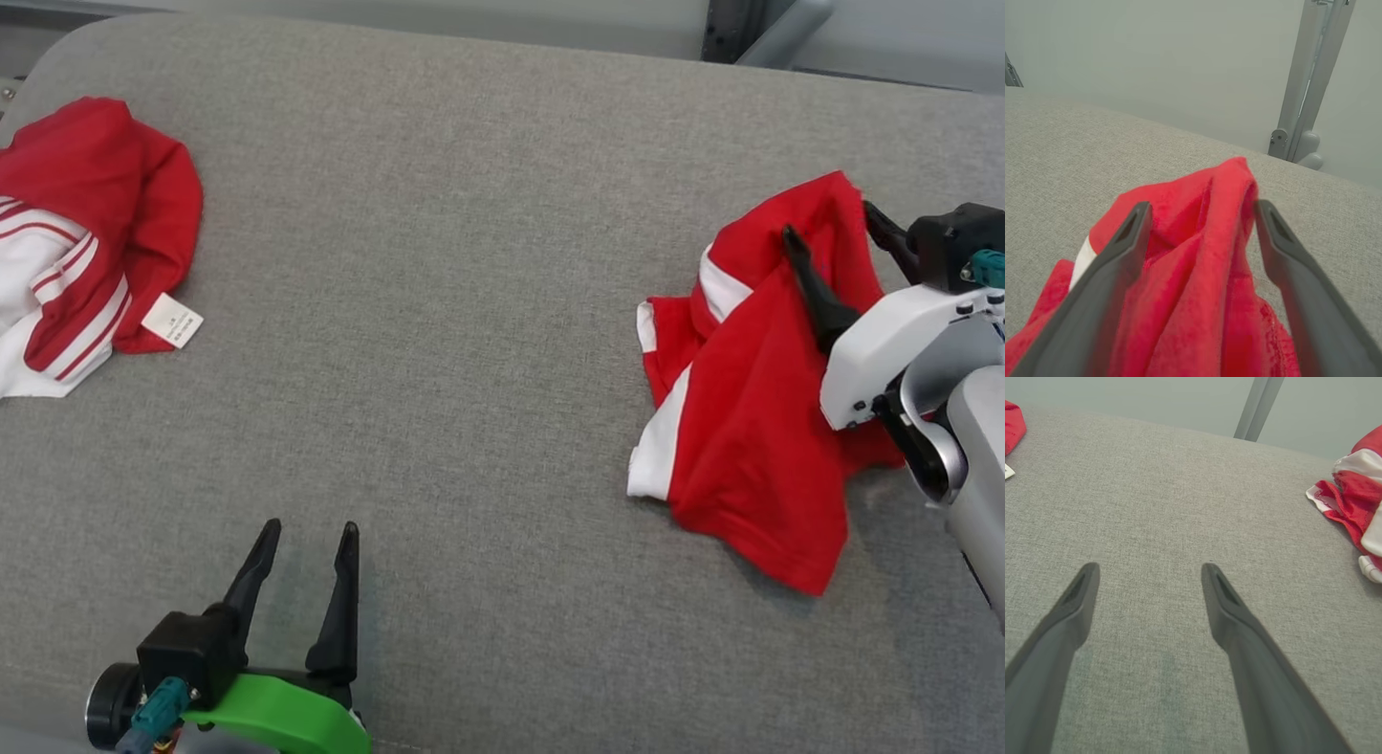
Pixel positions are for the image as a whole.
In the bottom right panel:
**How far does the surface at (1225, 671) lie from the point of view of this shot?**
I'd say 5.8 inches.

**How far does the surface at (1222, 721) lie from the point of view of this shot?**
I'd say 5.2 inches.

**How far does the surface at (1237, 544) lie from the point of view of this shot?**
I'd say 8.2 inches.

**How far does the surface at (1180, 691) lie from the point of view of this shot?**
I'd say 5.2 inches.

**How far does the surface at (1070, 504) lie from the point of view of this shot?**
I'd say 7.4 inches.

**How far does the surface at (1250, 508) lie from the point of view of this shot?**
I'd say 9.7 inches.

